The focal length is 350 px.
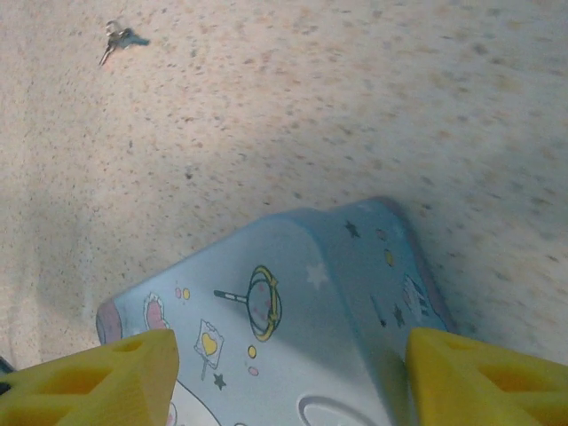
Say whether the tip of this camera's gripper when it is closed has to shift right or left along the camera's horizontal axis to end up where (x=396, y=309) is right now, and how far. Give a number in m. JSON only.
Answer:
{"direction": "right", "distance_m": 0.032}

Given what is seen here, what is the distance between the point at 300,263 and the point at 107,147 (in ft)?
0.77

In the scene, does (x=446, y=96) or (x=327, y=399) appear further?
(x=446, y=96)

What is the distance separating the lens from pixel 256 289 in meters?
0.10

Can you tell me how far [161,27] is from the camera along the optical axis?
219mm

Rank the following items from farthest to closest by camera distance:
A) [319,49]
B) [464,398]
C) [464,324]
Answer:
[319,49], [464,324], [464,398]

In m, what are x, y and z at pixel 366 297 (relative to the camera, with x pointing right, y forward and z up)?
(0.022, 0.095, -0.022)

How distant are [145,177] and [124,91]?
0.212 ft

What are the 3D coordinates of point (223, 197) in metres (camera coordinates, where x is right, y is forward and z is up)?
(-0.037, 0.208, 0.011)

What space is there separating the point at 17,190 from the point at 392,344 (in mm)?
430

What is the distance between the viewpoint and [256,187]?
0.19 meters

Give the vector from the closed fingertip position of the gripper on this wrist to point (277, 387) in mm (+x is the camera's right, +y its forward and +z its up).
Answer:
(-4, 8, -15)

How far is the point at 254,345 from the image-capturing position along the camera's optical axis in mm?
105

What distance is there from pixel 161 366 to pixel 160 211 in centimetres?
17.2

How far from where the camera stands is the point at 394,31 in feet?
0.47

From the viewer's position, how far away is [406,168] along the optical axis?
148 millimetres

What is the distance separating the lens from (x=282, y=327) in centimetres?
9.7

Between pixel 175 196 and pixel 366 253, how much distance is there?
0.527 ft

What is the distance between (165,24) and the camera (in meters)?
0.22

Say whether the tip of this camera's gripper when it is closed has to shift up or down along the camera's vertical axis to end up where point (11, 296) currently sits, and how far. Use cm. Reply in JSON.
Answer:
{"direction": "down", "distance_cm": 6.4}

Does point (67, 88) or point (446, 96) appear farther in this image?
point (67, 88)

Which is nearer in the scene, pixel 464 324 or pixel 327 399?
pixel 327 399

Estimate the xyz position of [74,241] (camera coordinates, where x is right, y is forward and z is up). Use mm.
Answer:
(-194, 316, -23)

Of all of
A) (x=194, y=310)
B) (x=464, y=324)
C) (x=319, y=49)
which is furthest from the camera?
(x=319, y=49)

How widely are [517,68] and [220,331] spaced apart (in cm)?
13.8

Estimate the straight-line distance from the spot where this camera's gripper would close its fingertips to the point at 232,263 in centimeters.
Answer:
3.0

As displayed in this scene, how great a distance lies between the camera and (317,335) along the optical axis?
9.1 cm
